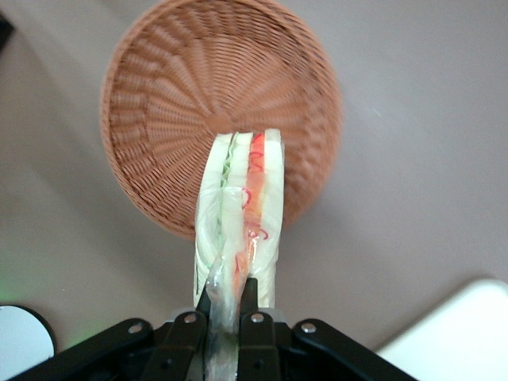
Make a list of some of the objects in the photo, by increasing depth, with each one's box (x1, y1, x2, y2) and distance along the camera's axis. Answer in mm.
- brown wicker basket: [102, 0, 340, 239]; 396 mm
- white rectangular object: [378, 279, 508, 381]; 409 mm

